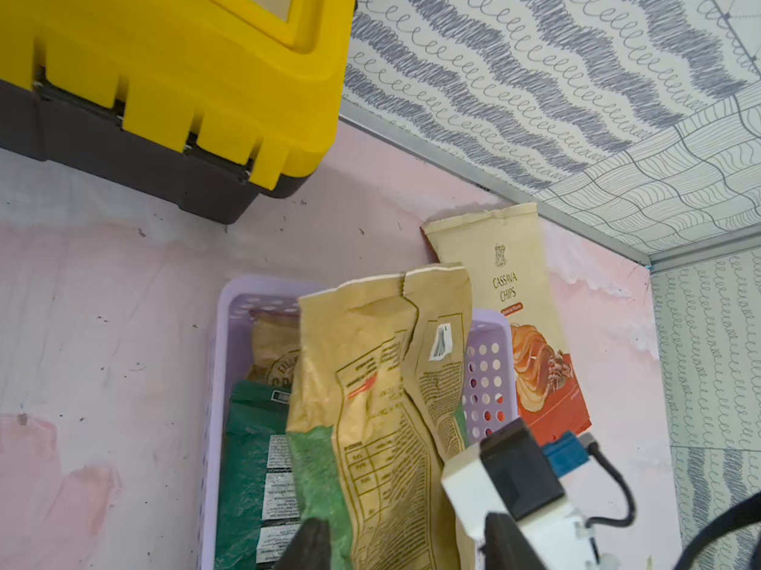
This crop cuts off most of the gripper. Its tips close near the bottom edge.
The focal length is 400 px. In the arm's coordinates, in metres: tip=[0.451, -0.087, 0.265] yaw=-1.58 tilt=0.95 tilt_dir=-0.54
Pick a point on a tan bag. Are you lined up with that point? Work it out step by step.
Tan bag: at (489, 240)
Where the gripper would land, going straight down: (223, 482)
Offset right in the image ≈ 0.271 m
Offset up in the image ≈ 0.242 m
Image right, in the arm's axes = (cos(yaw), sin(yaw)) = (cos(-1.58), sin(-1.58)) = (-0.009, -1.000)
Image up, in the arm's axes = (-sin(yaw), cos(yaw)) = (1.000, -0.009)
Move = offset right × image right + offset up × image up = 0.271 × (-0.009, -1.000) + 0.242 × (1.000, -0.009) = (0.240, -0.273) m
Target = tip + move = (0.451, -0.087) + (0.240, -0.273) = (0.691, -0.360) m
Length of the move = √(0.240² + (-0.273)²) = 0.363 m
Lined up (within 0.02 m)? 0.363 ≥ 0.02, so no
